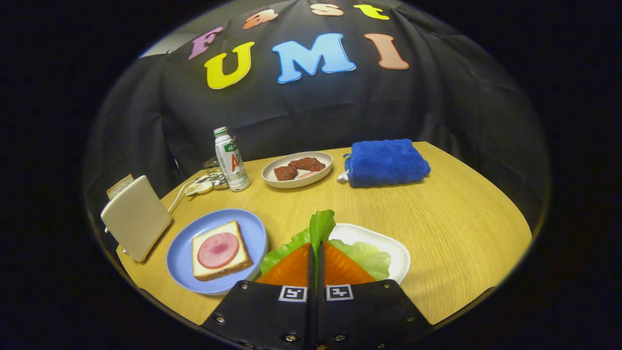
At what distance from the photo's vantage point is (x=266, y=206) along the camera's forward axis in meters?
0.335

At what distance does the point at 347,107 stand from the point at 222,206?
639mm

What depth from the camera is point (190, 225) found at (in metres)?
0.225

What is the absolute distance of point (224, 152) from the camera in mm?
366

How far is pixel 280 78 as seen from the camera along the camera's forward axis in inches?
22.22

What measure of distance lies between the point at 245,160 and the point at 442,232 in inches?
33.03

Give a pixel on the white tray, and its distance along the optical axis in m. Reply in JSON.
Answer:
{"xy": [388, 243], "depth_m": 0.175}

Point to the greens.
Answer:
[321,226]

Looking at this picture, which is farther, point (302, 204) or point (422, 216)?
point (302, 204)

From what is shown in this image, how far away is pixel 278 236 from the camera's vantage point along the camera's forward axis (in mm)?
245

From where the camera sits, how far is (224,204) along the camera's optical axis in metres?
0.369

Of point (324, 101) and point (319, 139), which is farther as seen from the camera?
point (319, 139)

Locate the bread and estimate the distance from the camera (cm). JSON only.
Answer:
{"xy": [220, 251], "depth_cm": 18.2}

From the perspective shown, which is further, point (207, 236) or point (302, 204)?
point (302, 204)

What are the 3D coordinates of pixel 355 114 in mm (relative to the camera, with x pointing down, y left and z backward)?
(-337, -174, -634)

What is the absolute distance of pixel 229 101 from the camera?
61.3 cm

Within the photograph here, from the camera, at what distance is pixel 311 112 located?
64.2 cm

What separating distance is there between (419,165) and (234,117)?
79.1 cm

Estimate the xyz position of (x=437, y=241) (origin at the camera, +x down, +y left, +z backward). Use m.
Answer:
(0.101, -0.176, -0.165)

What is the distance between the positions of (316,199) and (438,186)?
0.278m
